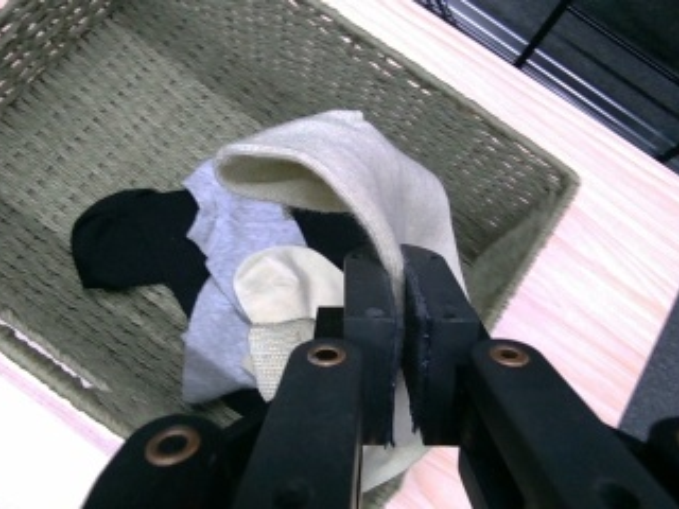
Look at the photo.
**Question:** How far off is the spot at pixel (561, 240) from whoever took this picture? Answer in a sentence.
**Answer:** The spot at pixel (561, 240) has a depth from the camera of 0.389 m.

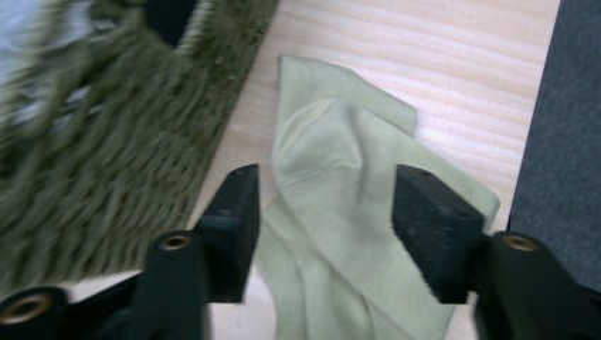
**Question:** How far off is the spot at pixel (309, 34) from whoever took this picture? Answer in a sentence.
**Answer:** The spot at pixel (309, 34) has a depth from the camera of 0.193 m.

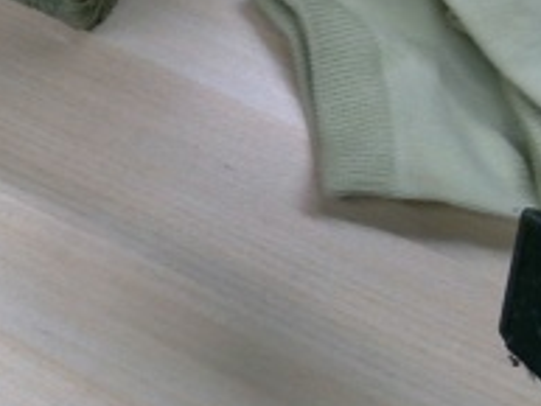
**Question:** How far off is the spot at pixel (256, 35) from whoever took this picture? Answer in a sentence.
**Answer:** The spot at pixel (256, 35) has a depth from the camera of 0.167 m.

